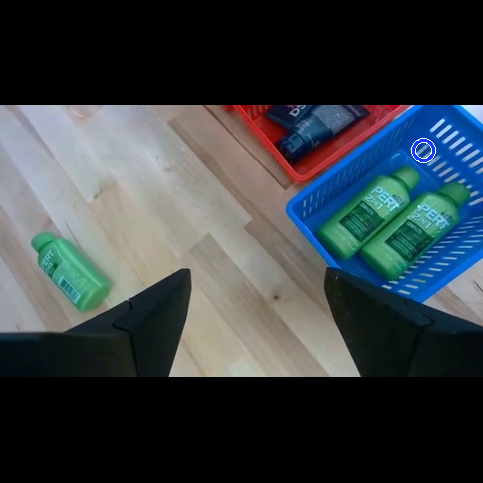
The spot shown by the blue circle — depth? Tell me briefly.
Approximately 0.225 metres.
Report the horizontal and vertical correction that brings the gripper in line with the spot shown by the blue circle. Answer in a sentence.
The move is 0.158 metres to the right and 0.055 metres up.
